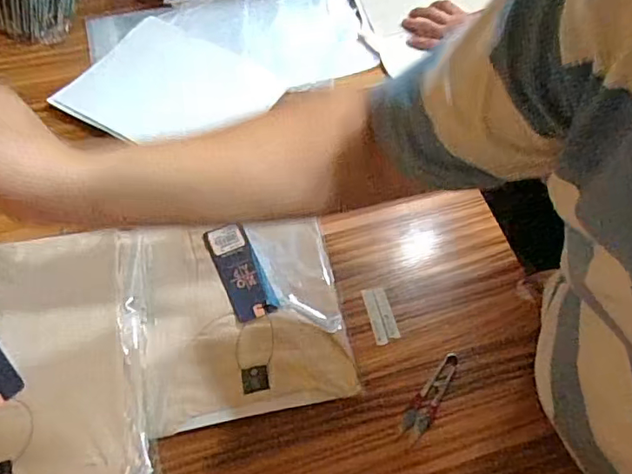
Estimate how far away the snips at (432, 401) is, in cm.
53.8
